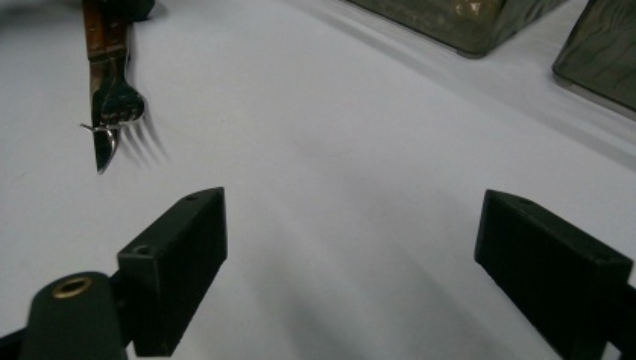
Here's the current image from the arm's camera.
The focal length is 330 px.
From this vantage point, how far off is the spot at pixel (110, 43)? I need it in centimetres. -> That's 23.4 centimetres.
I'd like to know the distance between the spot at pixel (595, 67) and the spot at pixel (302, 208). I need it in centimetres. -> About 15.5 centimetres.
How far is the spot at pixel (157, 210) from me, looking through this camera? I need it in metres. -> The spot at pixel (157, 210) sits about 0.149 metres away.
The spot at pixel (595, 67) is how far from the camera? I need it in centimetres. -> Close to 15.7 centimetres.
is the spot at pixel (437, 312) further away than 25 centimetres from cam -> no
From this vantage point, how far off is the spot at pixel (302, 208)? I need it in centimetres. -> Roughly 14.2 centimetres.
